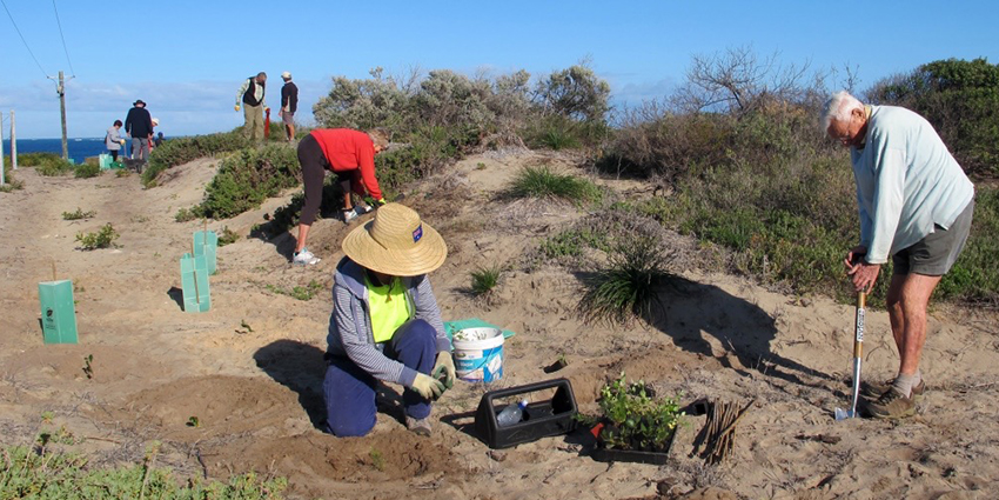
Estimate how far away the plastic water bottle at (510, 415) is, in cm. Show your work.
Opposite edges: (496, 415), (526, 407)
Physical span ≈ 17.1 cm
Span in the image = sqrt((526 - 496)^2 + (415 - 407)^2) = 31 px
Focal length ≈ 830 px
Distance from the camera = focal length * physical span / span in the image = 830 * 17.1 / 31 = 457.8 cm
